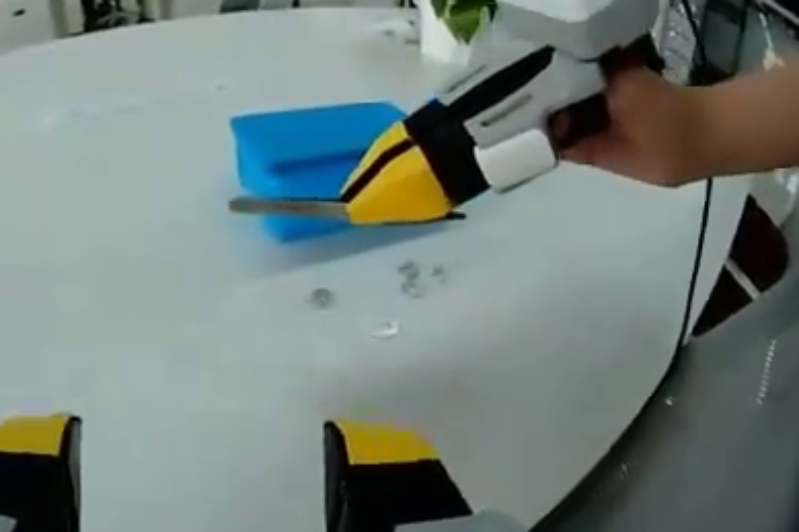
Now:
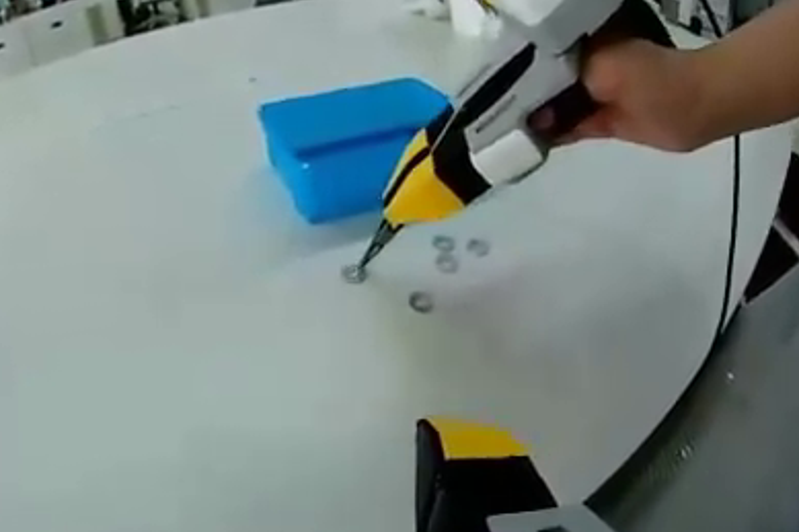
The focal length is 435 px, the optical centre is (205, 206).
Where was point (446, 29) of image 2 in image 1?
[415, 54]
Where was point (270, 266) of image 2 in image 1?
[236, 282]
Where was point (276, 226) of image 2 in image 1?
[242, 242]
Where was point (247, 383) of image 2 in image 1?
[215, 400]
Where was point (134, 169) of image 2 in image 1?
[97, 172]
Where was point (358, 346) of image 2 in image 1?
[324, 367]
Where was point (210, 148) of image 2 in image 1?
[175, 156]
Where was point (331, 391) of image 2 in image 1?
[299, 411]
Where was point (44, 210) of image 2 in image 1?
[3, 208]
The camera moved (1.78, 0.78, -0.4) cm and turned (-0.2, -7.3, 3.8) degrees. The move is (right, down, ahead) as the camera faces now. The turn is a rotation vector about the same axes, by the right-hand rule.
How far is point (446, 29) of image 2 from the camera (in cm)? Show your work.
In image 1: (415, 54)
Lens distortion: too large to triangulate
Estimated depth ~ 67.6 cm
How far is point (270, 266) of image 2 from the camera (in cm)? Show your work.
In image 1: (236, 282)
Lens distortion: small
Corrected for the turn = (236, 282) rotated by (0.2, 7.3, -3.8) degrees = (298, 278)
Parallax in x = 298 - 270 = 28 px
Pixels from centre = 298 - 205 = 93 px
Depth = (focal length * move right - pixels from centre * move ahead) / parallax = (435 * 1.78 - 93 * (-0.4)) / 28 = (774.3 - (-37.2)) / 28 = 811.5 / 28 = 29.0 cm
